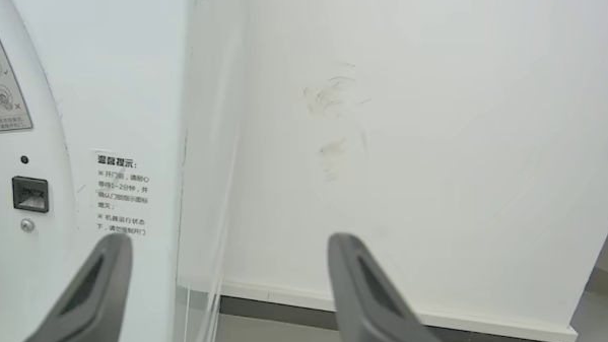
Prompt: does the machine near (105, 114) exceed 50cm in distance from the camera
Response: No.

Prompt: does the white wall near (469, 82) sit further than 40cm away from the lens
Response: Yes.

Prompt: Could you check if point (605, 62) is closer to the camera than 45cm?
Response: No.

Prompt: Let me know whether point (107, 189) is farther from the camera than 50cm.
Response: No.

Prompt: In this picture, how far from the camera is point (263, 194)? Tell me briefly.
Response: 93.8cm or so.

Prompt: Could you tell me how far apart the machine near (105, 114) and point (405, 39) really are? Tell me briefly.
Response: It's about 68.6cm.

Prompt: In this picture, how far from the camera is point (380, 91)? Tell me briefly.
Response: Point (380, 91) sits about 89.0cm away.

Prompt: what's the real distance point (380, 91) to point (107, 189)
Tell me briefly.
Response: Somewhere around 67.4cm.

